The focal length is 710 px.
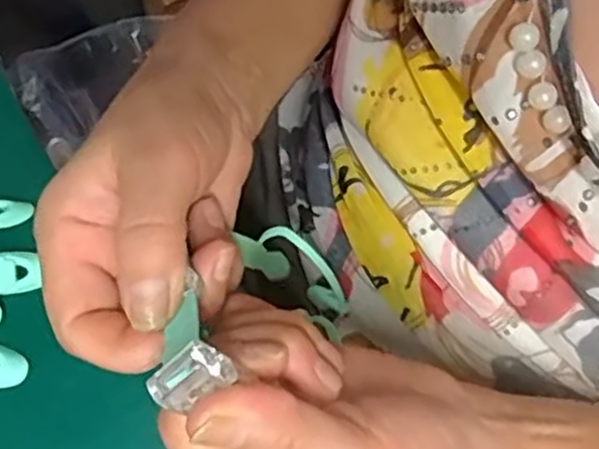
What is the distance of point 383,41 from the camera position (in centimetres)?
30.6

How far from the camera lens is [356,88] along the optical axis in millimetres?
318

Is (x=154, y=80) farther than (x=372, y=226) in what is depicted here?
No

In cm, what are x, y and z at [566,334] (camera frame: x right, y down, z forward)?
(10.7, 4.4, 28.4)

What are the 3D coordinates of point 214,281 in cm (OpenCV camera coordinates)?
(-2.8, 1.9, 23.4)

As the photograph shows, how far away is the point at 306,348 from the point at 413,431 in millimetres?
40

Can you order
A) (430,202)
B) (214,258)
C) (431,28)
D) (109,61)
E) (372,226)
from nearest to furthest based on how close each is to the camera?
(214,258) < (431,28) < (430,202) < (372,226) < (109,61)

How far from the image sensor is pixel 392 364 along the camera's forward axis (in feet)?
0.82

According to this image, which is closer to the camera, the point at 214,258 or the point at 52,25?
the point at 214,258

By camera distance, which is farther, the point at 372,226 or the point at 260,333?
the point at 372,226

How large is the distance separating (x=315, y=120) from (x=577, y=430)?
217mm

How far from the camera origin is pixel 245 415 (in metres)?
0.18

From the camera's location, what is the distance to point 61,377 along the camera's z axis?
0.28 meters

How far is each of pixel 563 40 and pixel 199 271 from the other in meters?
0.14

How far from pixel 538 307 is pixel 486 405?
59 mm

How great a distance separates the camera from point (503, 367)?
336 mm

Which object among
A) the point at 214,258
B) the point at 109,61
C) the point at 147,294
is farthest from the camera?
the point at 109,61

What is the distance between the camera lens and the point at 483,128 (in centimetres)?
27.7

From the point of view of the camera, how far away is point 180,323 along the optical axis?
0.22 m

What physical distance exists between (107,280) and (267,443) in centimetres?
8.0

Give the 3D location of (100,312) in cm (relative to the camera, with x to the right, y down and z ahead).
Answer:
(-6.3, 2.8, 22.7)

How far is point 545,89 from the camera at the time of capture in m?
0.24

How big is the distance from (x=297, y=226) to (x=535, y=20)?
21.7 cm
